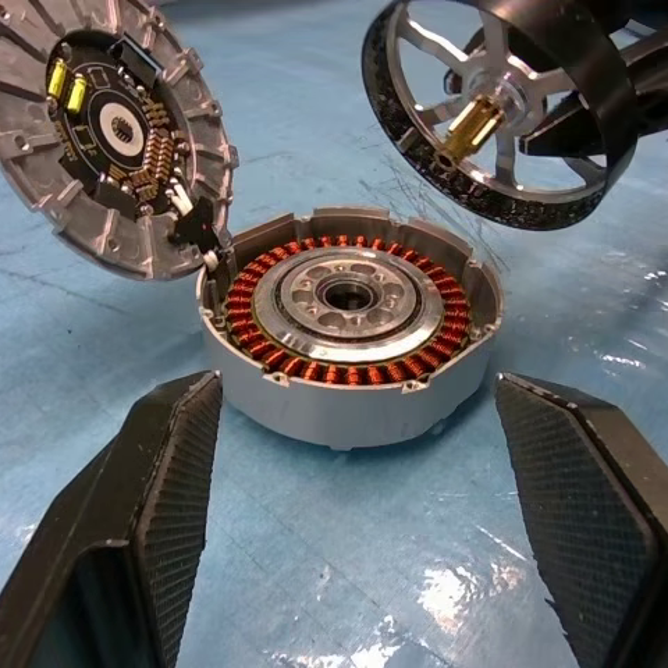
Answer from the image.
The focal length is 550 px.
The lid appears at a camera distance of 0.155 m.
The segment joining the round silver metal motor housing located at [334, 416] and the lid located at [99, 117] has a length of 0.107 m.
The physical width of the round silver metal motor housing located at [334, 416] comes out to 0.084 m.
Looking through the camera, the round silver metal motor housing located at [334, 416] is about 0.144 m away.
